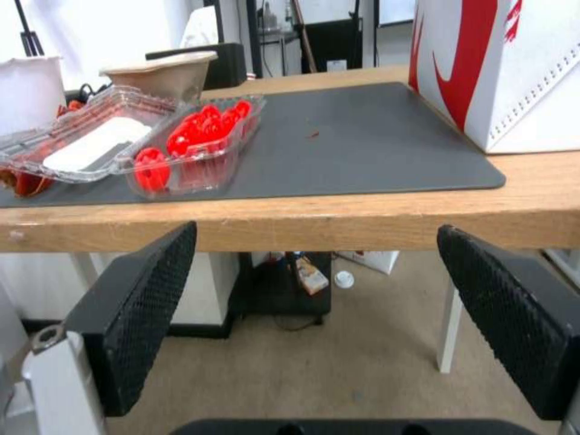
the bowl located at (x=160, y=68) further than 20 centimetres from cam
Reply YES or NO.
YES
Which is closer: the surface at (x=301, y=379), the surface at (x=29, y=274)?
That's the surface at (x=301, y=379).
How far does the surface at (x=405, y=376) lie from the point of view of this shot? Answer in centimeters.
100 centimetres.
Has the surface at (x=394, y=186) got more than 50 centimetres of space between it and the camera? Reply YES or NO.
NO
